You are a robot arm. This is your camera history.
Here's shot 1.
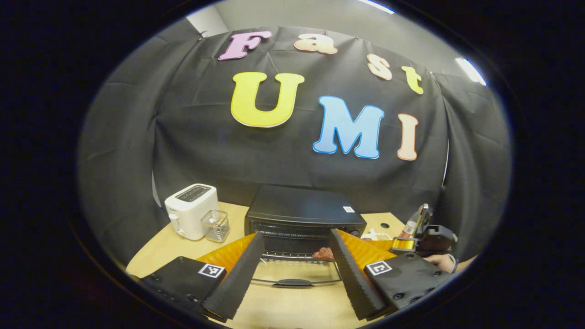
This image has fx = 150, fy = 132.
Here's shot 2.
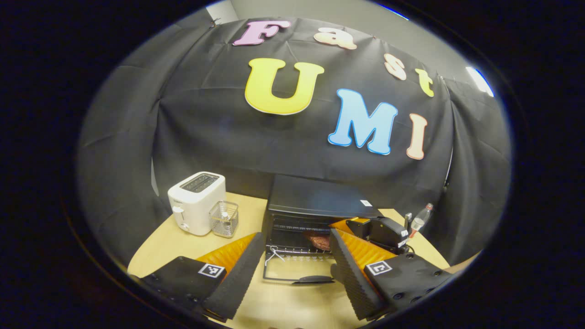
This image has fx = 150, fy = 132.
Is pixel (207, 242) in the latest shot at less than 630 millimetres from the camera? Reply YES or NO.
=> YES
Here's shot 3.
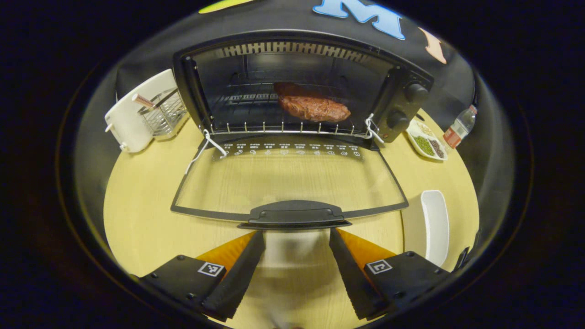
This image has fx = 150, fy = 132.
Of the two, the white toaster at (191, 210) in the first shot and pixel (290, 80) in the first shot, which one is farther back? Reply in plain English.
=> I'd go with pixel (290, 80) in the first shot.
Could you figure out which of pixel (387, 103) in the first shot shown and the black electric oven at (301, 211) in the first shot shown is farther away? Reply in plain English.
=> It's pixel (387, 103) in the first shot shown.
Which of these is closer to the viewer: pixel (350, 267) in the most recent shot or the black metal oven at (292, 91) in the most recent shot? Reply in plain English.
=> Pixel (350, 267) in the most recent shot is the nearer one.
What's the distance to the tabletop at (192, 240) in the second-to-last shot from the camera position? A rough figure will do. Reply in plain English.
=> The camera is 339 millimetres from the tabletop at (192, 240) in the second-to-last shot.
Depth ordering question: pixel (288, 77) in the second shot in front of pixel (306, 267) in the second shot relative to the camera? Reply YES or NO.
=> NO
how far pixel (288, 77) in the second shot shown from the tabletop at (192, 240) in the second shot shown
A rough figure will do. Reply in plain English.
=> That's roughly 827 millimetres.
